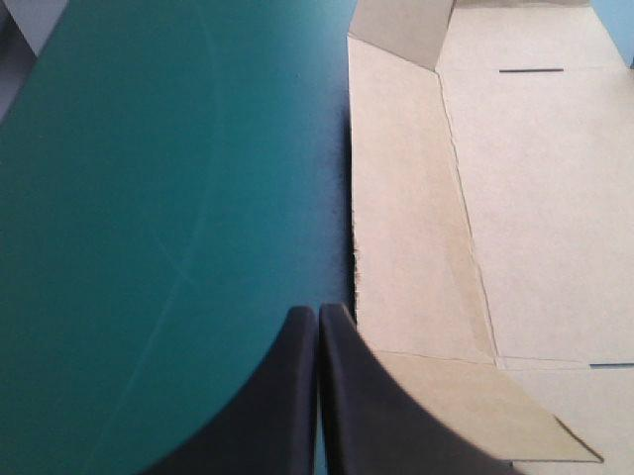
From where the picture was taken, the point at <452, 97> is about 45.5 centimetres away.
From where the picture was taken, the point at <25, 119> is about 44.2 centimetres away.
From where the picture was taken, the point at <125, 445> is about 29.0 centimetres away.
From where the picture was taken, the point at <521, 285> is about 34.8 centimetres away.
